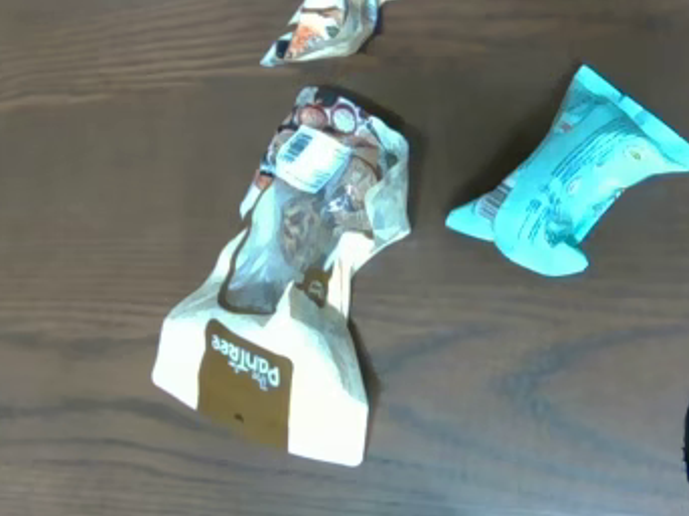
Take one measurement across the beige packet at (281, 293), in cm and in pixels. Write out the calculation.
Actual size ≈ 22.3 cm
Edges: (252, 438), (323, 88)
Apparent size = √((323 - 252)² + (438 - 88)²) = 357 px
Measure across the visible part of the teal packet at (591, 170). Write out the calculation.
Actual size ≈ 11.4 cm
Edges: (512, 259), (645, 111)
Apparent size = √((645 - 512)² + (259 - 111)²) = 199 px
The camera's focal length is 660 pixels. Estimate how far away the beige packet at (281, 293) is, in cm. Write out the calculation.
Distance = focal length × actual size / apparent size = 660 × 22.3 / 357 = 41.2 cm
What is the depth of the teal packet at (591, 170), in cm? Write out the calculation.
Distance = focal length × actual size / apparent size = 660 × 11.4 / 199 = 37.8 cm
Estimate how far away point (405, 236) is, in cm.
41.3
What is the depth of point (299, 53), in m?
0.446
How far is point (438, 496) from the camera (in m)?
0.364
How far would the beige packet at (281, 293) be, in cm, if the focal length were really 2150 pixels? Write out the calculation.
Distance = focal length × actual size / apparent size = 2150 × 22.3 / 357 = 134.3 cm
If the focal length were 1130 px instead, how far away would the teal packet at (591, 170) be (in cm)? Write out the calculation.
Distance = focal length × actual size / apparent size = 1130 × 11.4 / 199 = 64.7 cm
